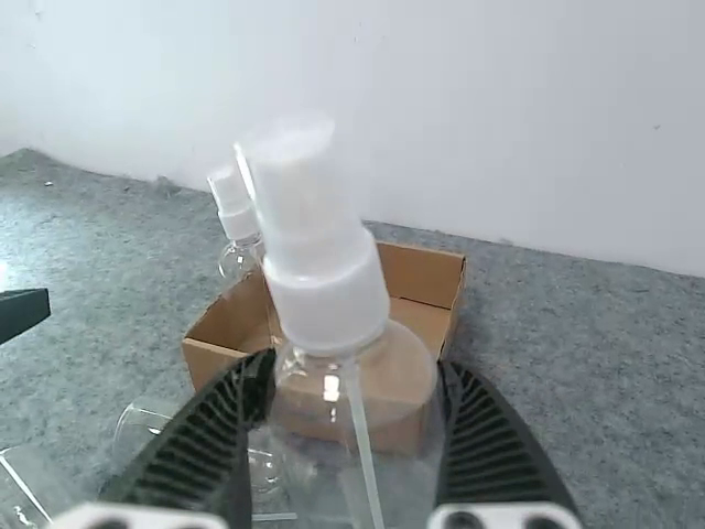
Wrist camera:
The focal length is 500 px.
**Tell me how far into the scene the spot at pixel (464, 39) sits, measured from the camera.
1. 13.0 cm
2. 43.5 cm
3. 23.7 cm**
2.

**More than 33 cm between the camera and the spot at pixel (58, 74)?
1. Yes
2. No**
1.

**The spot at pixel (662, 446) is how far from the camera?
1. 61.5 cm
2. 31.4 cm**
2.

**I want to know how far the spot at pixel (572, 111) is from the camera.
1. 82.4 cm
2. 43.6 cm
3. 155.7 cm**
2.

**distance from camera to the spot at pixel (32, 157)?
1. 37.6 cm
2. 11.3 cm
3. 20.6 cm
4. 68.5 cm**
4.

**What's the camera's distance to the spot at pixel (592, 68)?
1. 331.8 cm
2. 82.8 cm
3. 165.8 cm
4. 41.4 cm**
4.

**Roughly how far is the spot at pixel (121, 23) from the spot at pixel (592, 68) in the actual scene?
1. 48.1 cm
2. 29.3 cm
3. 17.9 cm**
1.

